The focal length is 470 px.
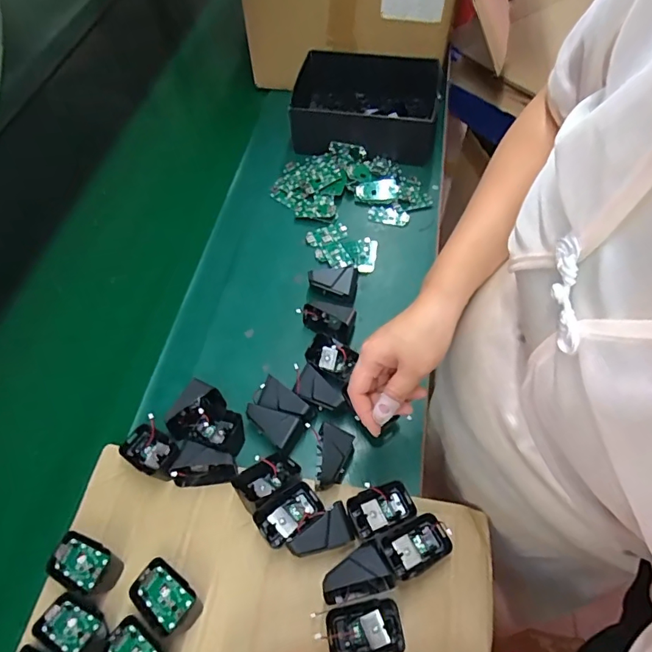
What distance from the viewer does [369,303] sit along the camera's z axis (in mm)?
655

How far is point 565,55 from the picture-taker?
1.118ft

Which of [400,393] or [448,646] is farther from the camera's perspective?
[448,646]

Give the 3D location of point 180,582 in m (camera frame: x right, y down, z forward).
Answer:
(-0.140, 0.246, 0.450)

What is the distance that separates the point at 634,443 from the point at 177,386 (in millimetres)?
511

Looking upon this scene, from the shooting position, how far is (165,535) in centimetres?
50.0

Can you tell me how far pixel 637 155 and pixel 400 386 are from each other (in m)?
0.237

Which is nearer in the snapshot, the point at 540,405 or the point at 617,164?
the point at 617,164

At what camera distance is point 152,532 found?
1.643ft

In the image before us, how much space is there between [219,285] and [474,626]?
507mm

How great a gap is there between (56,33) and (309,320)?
1187 mm

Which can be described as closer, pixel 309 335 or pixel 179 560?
pixel 179 560

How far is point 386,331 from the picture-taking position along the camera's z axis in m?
0.397

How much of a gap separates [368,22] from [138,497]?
797 mm

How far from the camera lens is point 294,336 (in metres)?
0.651

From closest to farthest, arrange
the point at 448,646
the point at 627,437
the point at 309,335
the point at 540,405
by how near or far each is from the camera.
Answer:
1. the point at 627,437
2. the point at 540,405
3. the point at 448,646
4. the point at 309,335

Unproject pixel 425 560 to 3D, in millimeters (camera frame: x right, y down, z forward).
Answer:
(96, 229, 456)

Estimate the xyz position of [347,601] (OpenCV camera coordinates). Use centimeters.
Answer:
(2.1, 26.9, 45.8)

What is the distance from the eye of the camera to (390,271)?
692 mm

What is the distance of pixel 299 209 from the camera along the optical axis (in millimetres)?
753

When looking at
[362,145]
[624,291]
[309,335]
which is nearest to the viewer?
[624,291]

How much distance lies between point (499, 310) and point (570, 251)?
120 mm

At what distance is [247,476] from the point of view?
1.652ft
